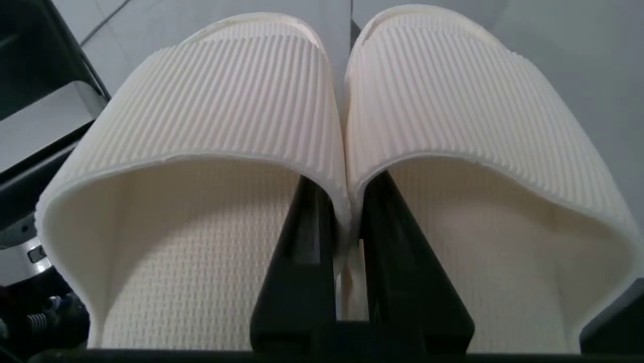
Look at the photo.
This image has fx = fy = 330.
### Checking: how far is the spot at column 18, row 160 from my camera right now? Give it in cm.
About 31.1 cm

### Estimate depth: the spot at column 65, row 125. Give it in cm.
About 31.3 cm

### I'd like the distance from the camera to the spot at column 60, row 46. Give it in cm.
About 32.7 cm

### Length of the straight line joining the spot at column 17, row 50 and the spot at column 66, row 67? Give it in cm.
About 4.5 cm

